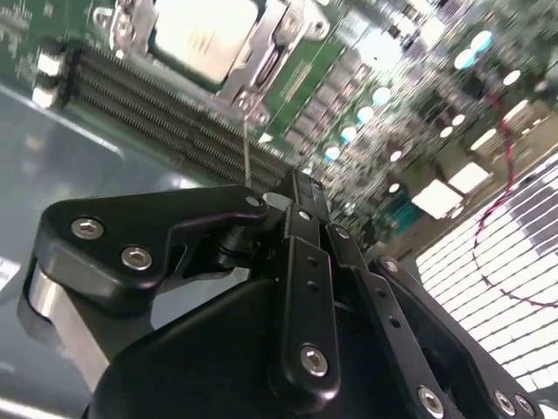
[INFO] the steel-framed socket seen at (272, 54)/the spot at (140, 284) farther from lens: the steel-framed socket seen at (272, 54)
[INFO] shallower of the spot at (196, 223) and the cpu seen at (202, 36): the spot at (196, 223)
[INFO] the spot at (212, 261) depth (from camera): 10.7cm
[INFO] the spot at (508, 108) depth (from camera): 17.2cm
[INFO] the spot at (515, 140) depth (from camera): 17.8cm
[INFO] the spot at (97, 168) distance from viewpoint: 19.7cm
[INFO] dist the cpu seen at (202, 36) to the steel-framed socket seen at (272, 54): 3.5cm
